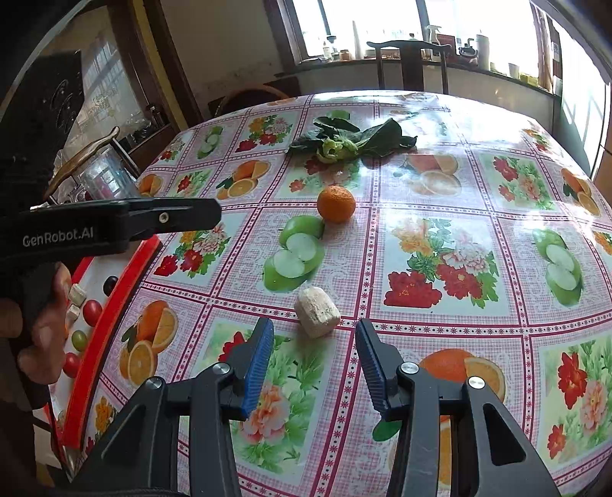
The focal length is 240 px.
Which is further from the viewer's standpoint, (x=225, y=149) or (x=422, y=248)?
(x=225, y=149)

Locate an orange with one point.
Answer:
(336, 203)

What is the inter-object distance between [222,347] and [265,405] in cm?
5.6

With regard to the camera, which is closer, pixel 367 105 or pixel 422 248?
pixel 422 248

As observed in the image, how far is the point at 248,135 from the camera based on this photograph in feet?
1.204

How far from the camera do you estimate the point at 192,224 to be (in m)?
0.116

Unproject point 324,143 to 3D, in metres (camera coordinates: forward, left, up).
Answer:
(0.262, -0.016, 0.146)

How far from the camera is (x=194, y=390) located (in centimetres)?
6.4

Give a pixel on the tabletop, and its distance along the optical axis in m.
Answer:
[440, 199], 0.204 m

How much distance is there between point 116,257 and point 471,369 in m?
0.447

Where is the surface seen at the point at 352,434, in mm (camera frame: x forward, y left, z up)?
(104, -23, -96)

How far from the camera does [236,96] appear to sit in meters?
1.384

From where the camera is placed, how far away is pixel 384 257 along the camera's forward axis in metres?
0.178

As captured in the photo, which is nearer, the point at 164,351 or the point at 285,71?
the point at 164,351

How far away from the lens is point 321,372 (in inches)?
5.25

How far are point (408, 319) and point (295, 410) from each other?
9.2 centimetres

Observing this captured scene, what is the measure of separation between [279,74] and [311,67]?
0.786ft

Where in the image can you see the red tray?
(111, 329)

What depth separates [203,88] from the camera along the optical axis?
1342 millimetres

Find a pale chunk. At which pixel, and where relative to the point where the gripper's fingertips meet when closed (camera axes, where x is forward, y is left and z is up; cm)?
[316,312], offset (0.7, -0.2, 0.8)

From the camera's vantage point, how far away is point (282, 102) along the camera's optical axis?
1.260ft
